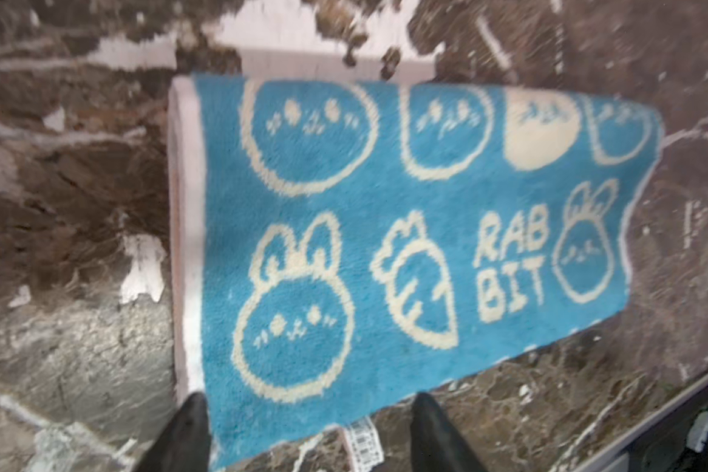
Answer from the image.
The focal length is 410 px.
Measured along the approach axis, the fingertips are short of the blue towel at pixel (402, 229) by 8.3 centimetres.
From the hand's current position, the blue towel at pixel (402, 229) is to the right.
